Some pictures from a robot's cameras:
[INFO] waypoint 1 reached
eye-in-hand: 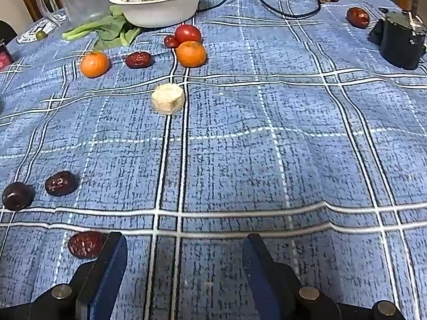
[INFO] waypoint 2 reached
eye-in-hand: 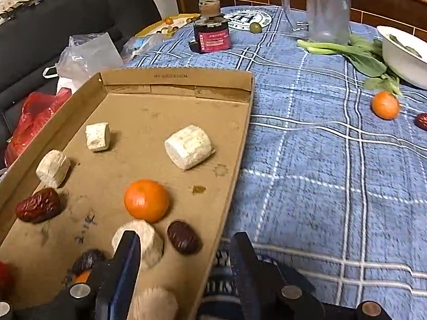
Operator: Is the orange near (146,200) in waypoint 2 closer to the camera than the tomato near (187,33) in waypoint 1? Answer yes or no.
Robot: Yes
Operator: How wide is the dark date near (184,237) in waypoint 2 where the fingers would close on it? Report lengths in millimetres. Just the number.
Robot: 19
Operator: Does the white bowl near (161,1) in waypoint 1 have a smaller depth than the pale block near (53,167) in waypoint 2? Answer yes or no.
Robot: No
